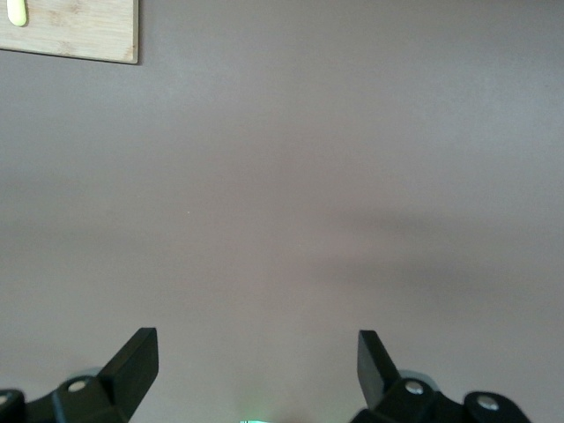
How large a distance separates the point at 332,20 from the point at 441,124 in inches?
8.88

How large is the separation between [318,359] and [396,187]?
13.54 inches

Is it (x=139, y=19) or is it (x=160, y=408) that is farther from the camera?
(x=160, y=408)

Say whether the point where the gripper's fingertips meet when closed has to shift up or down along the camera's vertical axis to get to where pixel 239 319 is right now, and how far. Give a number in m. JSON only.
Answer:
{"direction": "down", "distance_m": 0.131}

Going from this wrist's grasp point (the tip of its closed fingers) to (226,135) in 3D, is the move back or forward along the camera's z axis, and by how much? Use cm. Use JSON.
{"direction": "forward", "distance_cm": 36.8}

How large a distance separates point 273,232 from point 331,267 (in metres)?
0.117

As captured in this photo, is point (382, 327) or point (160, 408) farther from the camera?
point (160, 408)

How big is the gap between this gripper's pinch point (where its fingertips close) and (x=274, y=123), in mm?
413

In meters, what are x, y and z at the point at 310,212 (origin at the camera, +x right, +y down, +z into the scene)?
(0.043, 0.000, 0.560)

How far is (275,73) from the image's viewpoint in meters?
0.509

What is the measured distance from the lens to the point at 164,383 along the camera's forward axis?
646mm

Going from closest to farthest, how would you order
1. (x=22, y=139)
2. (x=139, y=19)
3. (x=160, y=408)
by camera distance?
(x=139, y=19), (x=22, y=139), (x=160, y=408)

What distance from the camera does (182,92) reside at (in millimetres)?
517

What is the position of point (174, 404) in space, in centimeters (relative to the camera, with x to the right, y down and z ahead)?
(-21.4, 37.2, 65.7)

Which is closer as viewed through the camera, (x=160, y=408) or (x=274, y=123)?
(x=274, y=123)

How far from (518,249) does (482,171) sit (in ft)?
0.507

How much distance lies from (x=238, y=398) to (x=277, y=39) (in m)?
0.636

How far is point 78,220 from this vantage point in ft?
1.864

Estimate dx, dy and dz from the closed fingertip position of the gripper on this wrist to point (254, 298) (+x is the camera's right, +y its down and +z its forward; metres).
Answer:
(-0.042, 0.090, 0.435)

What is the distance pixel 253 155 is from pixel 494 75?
1.257ft

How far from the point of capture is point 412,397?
10.0cm

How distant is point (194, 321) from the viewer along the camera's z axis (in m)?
0.612

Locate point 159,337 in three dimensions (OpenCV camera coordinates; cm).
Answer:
(-22.7, 22.9, 62.1)

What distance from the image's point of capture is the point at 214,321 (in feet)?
2.006

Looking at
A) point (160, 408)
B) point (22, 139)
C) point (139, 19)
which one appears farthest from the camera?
point (160, 408)

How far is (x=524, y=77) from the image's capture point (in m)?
0.505

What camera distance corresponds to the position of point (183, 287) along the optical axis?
23.46 inches
